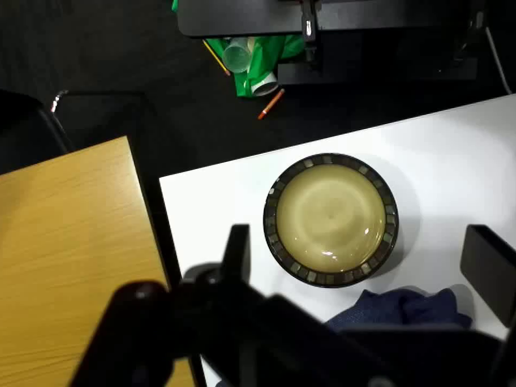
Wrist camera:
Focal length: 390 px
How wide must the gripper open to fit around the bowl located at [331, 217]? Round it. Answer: I'd estimate 21 cm.
